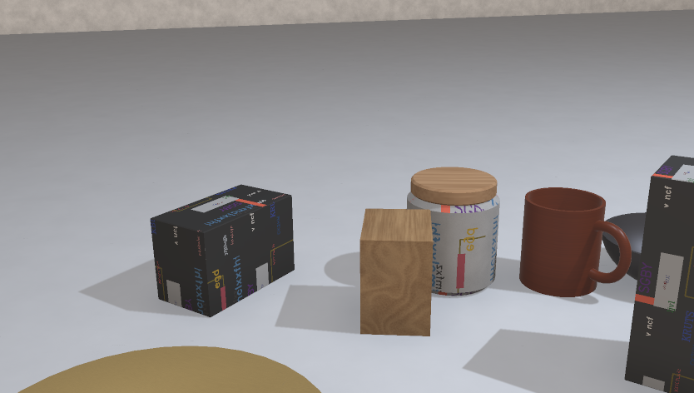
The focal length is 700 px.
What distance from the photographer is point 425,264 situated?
57.3 cm

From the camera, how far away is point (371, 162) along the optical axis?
111.5cm

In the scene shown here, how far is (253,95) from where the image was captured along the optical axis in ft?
5.606

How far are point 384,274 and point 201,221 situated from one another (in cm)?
17.4

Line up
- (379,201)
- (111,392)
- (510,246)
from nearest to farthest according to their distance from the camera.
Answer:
(111,392) < (510,246) < (379,201)

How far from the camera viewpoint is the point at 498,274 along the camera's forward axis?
2.330 feet

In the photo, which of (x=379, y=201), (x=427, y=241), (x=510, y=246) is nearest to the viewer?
(x=427, y=241)

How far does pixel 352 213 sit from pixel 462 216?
10.74 inches

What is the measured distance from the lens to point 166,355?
542 mm

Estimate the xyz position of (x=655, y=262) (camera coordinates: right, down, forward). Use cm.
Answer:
(21.6, 4.6, 49.1)

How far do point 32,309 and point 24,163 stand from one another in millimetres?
559

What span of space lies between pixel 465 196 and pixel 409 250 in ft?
0.308

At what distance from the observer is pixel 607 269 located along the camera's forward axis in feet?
2.358

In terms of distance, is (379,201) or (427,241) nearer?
(427,241)

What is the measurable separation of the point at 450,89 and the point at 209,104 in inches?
23.58

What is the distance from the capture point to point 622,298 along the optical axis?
65.6 centimetres

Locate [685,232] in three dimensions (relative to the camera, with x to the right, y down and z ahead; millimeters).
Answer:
(229, 25, 474)

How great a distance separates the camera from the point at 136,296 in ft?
2.200

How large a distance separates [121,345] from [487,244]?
0.336 m

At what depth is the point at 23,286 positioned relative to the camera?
2.284 feet

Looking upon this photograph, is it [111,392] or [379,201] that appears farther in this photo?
[379,201]

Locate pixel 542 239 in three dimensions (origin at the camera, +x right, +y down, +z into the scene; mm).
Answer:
(183, 40, 652)
